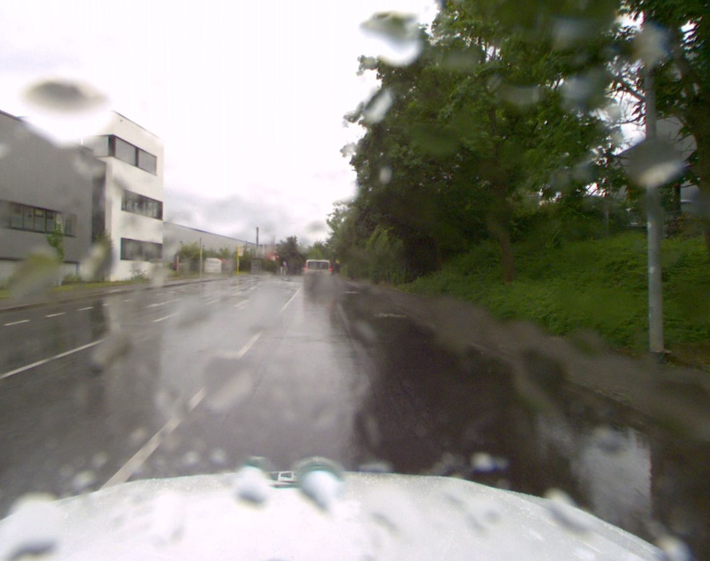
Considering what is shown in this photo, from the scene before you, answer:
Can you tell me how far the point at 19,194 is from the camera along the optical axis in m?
27.3

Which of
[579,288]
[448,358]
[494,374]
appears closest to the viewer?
[494,374]

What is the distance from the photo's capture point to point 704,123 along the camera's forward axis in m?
9.38

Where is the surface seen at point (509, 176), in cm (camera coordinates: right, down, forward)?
(462, -319, 1772)

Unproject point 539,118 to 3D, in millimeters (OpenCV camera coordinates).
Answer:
(3362, -3014, 10820)

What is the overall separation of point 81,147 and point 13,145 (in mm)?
6137

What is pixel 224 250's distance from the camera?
250 feet

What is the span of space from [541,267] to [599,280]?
3.61 m

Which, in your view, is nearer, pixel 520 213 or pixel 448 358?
pixel 448 358

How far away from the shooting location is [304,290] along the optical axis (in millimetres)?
35522

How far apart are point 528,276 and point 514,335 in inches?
263

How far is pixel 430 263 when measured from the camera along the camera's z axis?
29.7m

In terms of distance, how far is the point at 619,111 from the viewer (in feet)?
34.7

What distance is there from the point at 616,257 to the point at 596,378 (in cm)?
813

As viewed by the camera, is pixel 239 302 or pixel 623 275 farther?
pixel 239 302

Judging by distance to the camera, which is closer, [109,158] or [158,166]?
[109,158]

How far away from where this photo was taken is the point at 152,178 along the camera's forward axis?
45151 mm

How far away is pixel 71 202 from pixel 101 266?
19.4ft

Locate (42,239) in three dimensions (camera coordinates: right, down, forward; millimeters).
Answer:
(-17802, -2290, 29392)

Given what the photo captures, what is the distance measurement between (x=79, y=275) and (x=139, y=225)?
48.5 feet

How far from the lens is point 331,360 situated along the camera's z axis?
9.11 metres

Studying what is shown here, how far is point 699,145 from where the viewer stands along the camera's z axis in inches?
369

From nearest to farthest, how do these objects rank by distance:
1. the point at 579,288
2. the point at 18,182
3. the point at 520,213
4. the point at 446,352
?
the point at 446,352, the point at 579,288, the point at 520,213, the point at 18,182
